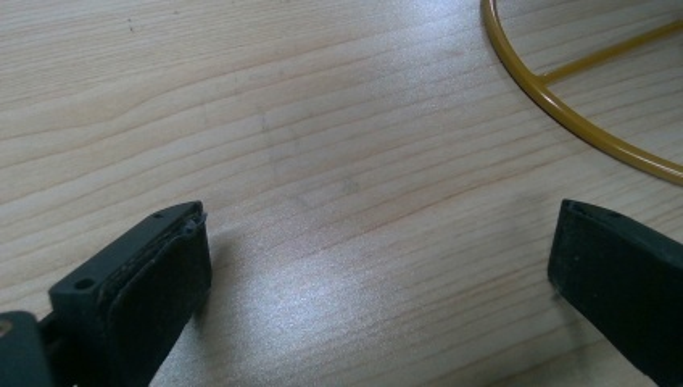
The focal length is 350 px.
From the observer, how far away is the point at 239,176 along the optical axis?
0.117 m

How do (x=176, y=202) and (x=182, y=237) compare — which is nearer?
(x=182, y=237)

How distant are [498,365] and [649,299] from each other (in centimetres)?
4.2

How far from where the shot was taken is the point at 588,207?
0.081 m

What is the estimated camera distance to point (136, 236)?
0.227ft

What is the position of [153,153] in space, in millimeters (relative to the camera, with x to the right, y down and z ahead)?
(-65, -14, 120)

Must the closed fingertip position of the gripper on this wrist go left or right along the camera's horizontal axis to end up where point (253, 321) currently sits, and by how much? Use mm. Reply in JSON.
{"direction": "left", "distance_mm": 35}

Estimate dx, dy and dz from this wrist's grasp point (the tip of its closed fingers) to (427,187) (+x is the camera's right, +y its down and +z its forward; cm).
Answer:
(1.9, -0.9, 0.1)

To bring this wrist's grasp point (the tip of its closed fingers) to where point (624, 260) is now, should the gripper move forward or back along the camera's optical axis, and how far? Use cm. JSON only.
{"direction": "back", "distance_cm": 4.4}

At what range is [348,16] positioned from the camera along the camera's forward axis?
0.473ft

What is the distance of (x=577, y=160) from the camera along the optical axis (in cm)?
11.7

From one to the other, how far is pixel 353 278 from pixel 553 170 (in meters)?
0.076

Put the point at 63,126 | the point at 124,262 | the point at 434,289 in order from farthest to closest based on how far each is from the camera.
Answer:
the point at 63,126 → the point at 434,289 → the point at 124,262

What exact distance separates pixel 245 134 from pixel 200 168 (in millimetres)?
19

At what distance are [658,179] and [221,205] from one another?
14.2cm

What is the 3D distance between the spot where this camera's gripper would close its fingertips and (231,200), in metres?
0.046

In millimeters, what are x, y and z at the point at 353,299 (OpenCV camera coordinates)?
(3, 31, 102)

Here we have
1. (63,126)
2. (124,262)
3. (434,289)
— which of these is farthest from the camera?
(63,126)

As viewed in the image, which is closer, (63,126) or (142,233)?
(142,233)

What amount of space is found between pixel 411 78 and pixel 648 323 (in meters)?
0.100

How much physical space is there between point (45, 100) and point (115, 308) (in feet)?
0.388

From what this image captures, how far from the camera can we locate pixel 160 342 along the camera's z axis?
2.65 inches

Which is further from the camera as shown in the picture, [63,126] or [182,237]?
[63,126]

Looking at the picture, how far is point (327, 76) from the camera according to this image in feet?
0.435

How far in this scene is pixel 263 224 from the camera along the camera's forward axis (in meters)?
0.111

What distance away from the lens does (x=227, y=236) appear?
109mm

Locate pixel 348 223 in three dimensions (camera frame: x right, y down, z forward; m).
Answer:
(0.002, 0.009, 0.111)
